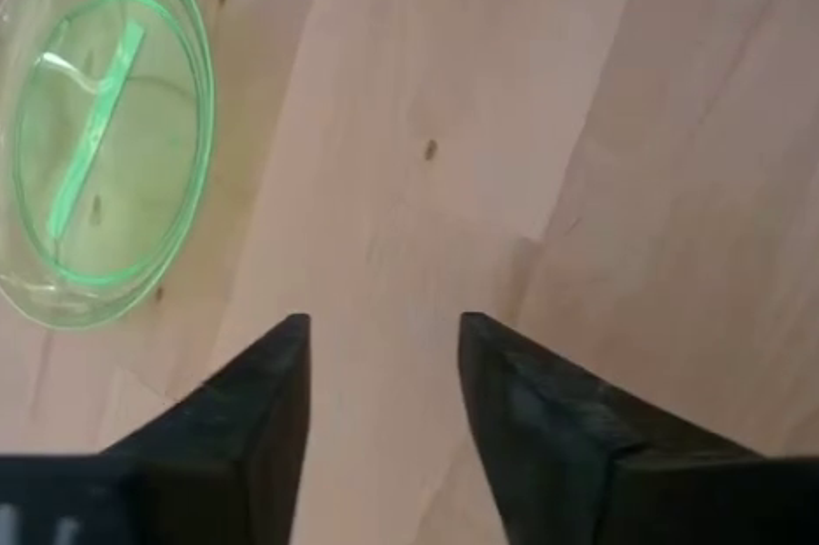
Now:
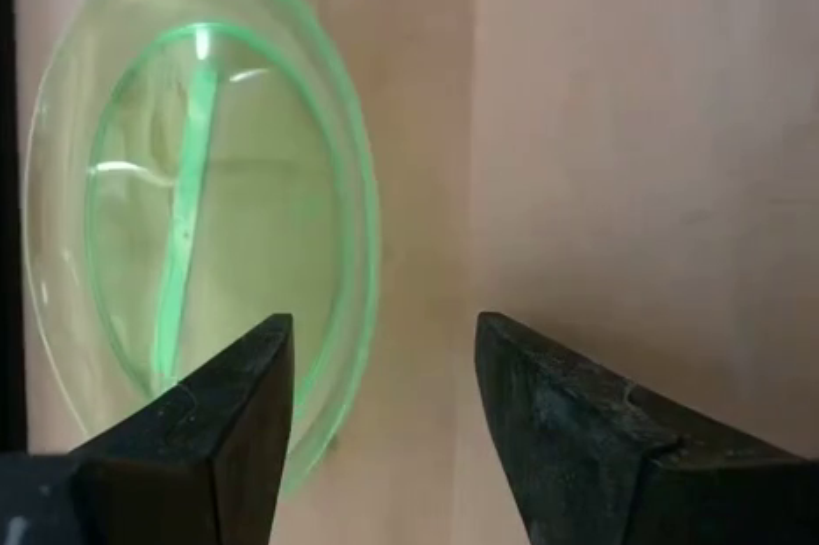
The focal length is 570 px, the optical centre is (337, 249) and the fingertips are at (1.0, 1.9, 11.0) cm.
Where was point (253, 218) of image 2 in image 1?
[145, 136]
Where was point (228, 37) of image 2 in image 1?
[153, 12]
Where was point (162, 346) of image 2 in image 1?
[58, 214]
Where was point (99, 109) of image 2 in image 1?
[51, 26]
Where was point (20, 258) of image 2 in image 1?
out of view
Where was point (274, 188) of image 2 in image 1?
[162, 120]
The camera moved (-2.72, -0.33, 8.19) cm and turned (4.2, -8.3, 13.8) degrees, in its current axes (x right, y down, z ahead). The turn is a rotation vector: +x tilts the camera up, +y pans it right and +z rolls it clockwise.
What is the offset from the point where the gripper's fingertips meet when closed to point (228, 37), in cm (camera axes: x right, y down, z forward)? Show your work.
Match in image 1: (153, 12)
Lens distortion: small
Corrected for the turn = (153, 12) rotated by (-4.2, 8.3, -13.8) degrees = (201, 105)
Parallax in y = 105 - 37 = 68 px
Pixels from centre = 105 - 249 = -144 px
Depth = (focal length * move down - pixels from centre * move ahead) / parallax = (570 * (-0.33) - (-144) * 8.19) / 68 = (-188.1 - (-1179.36)) / 68 = 991.26 / 68 = 14.6 cm
Right of the camera = (x - centre x) * depth / focal length = (228 - 337) * 14.6 / 570 = -2.8 cm
Down from the camera = (y - centre y) * depth / focal length = (37 - 249) * 14.6 / 570 = -5.4 cm
Offset = (right, down, depth) - fingertips = (-2.8, -5.4, 14.6) - (1.0, 1.9, 11.0) = (-3.8, -7.3, 3.6) cm
If I closed now, would that point be between the fingertips? no
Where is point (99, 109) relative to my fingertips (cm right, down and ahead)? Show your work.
Match in image 1: (51, 26)
Lens distortion: small
Corrected for the turn = (51, 26) rotated by (-4.2, 8.3, -13.8) degrees = (117, 143)
Parallax in y = 143 - 109 = 34 px
Pixels from centre = 143 - 249 = -106 px
Depth = (focal length * move down - pixels from centre * move ahead) / parallax = (570 * (-0.33) - (-106) * 8.19) / 34 = (-188.1 - (-868.14)) / 34 = 680.04 / 34 = 20.0 cm
Right of the camera = (x - centre x) * depth / focal length = (99 - 337) * 20.0 / 570 = -8.4 cm
Down from the camera = (y - centre y) * depth / focal length = (109 - 249) * 20.0 / 570 = -4.9 cm
Offset = (right, down, depth) - fingertips = (-8.4, -4.9, 20.0) - (1.0, 1.9, 11.0) = (-9.4, -6.8, 9.0) cm
If I closed now, would that point be between the fingertips? no
